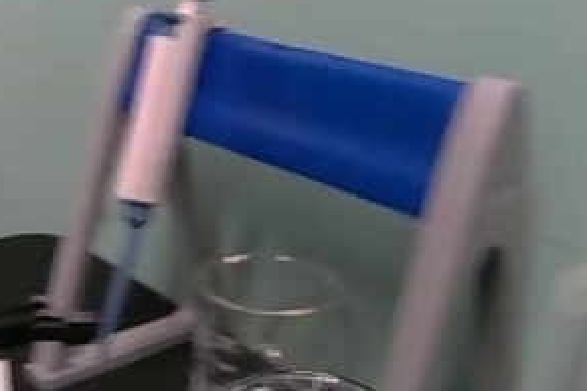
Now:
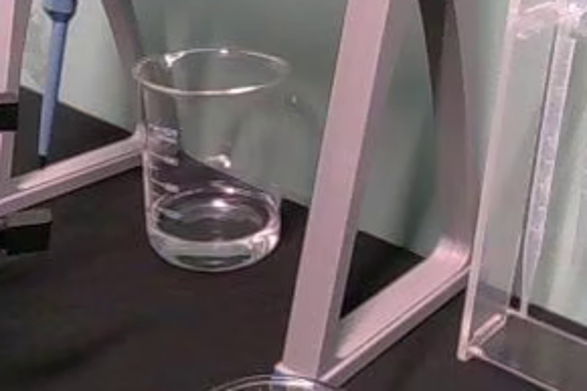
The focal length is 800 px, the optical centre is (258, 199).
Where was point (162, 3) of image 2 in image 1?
[222, 194]
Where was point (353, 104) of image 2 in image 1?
[409, 360]
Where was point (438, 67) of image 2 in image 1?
[485, 315]
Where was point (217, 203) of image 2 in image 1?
out of view
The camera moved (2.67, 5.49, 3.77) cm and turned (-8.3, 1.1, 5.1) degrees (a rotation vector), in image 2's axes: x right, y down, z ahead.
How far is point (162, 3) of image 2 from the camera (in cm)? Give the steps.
In image 1: (222, 194)
Lens distortion: small
Without the rotation = (222, 194) rotated by (8.3, -1.1, -5.1) degrees = (201, 81)
Shift in y = 81 - 3 = 78 px
Pixels from centre = 81 - 199 = -118 px
Depth = (focal length * move down - pixels from centre * move ahead) / shift = (800 * 5.49 - (-118) * 3.77) / 78 = (4392 - (-444.86)) / 78 = 4836.86 / 78 = 62.0 cm
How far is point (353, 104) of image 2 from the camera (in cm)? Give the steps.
In image 1: (409, 360)
Lens distortion: small
Without the rotation = (409, 360) rotated by (8.3, -1.1, -5.1) degrees = (399, 229)
Shift in y = 229 - 104 = 125 px
Pixels from centre = 229 - 199 = 30 px
Depth = (focal length * move down - pixels from centre * move ahead) / shift = (800 * 5.49 - 30 * 3.77) / 125 = (4392 - 113.1) / 125 = 4278.9 / 125 = 34.2 cm
